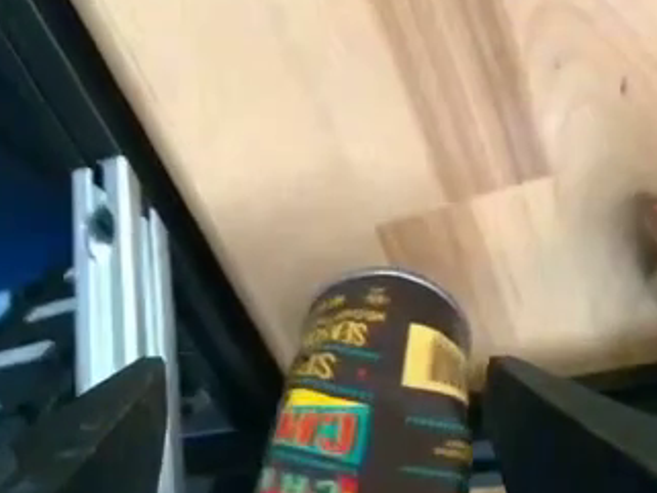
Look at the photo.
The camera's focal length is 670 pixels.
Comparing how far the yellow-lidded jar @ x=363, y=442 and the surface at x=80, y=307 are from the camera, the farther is the surface at x=80, y=307.
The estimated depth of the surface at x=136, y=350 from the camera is 16.8 centimetres.
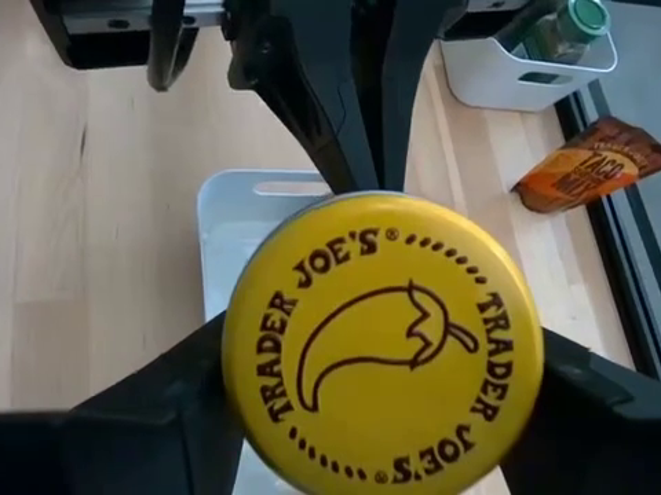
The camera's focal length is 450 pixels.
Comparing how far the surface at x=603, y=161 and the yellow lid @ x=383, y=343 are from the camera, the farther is the surface at x=603, y=161.
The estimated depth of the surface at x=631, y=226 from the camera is 46.9 centimetres.
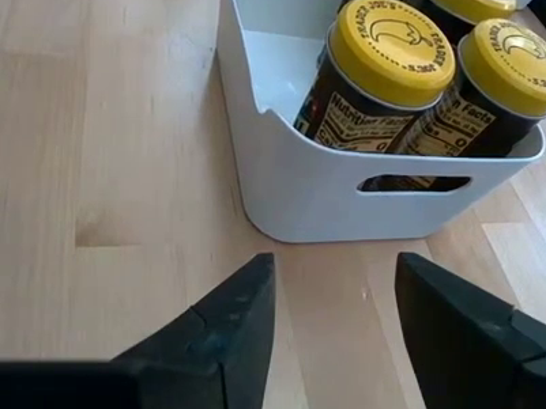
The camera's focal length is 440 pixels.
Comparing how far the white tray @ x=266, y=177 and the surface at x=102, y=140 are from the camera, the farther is the surface at x=102, y=140.
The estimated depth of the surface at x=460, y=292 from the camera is 8.4 centimetres.
